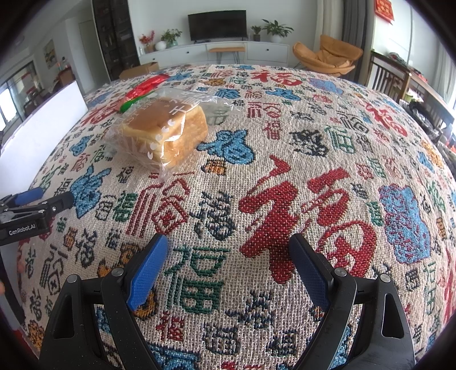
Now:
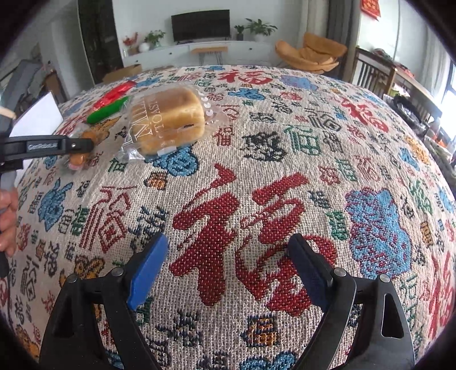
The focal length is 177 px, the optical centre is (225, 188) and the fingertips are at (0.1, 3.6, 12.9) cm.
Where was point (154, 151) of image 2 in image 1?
[206, 140]
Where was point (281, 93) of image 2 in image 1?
[313, 95]
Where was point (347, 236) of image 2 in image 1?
[382, 223]
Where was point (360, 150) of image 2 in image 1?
[386, 151]
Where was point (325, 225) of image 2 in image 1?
[366, 213]
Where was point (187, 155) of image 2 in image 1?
[241, 146]
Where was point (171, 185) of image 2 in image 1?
[231, 171]
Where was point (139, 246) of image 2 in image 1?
[204, 230]
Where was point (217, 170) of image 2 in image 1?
[273, 161]
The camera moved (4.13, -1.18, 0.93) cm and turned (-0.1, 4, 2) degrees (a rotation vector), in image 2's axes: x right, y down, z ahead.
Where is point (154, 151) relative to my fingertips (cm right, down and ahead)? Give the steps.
Same point in image 1: (206, 140)
Lens distortion: too large to triangulate
Depth ≈ 16.5 cm
Right of the camera ≈ -7.2 cm
Down from the camera ≈ -3.7 cm
Offset = (right, down, depth) - fingertips = (-7.2, -3.7, 16.5) - (0.1, 3.6, 12.9) = (-7.3, -7.3, 3.6) cm
Between the fingers? no
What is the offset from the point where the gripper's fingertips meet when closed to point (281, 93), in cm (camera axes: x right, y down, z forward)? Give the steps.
Same point in image 1: (313, 95)
Lens distortion: too large to triangulate
Depth ≈ 27.2 cm
Right of the camera ≈ 10.0 cm
Down from the camera ≈ -17.0 cm
Offset = (right, down, depth) - fingertips = (10.0, -17.0, 27.2) - (0.1, 3.6, 12.9) = (9.9, -20.6, 14.3) cm
Between the fingers? no
